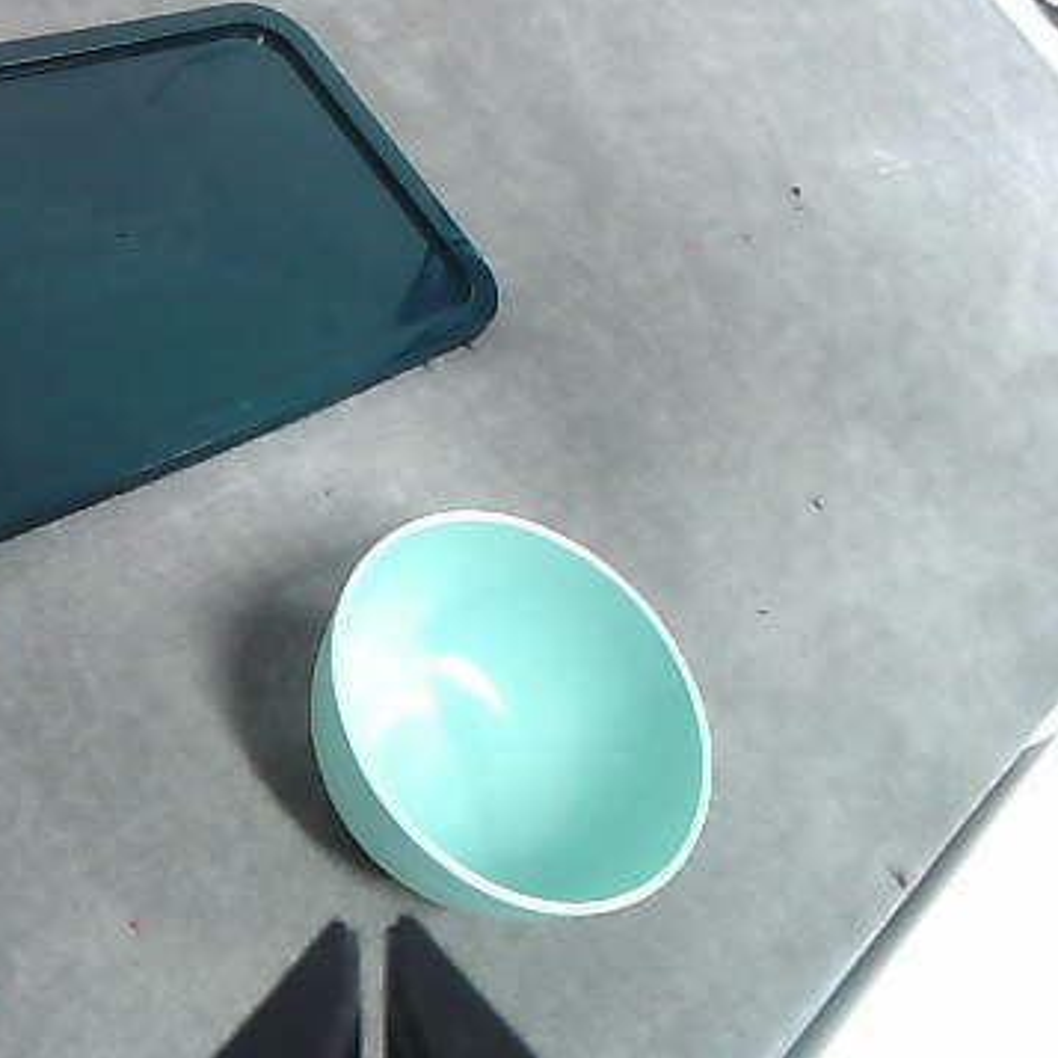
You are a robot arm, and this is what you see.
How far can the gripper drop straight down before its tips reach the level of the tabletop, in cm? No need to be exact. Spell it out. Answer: Twenty-two centimetres.
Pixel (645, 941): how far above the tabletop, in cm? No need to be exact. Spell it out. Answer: Zero centimetres.
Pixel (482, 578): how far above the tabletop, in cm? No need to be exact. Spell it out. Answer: Three centimetres.
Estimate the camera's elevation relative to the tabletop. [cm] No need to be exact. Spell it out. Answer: Thirty-three centimetres.
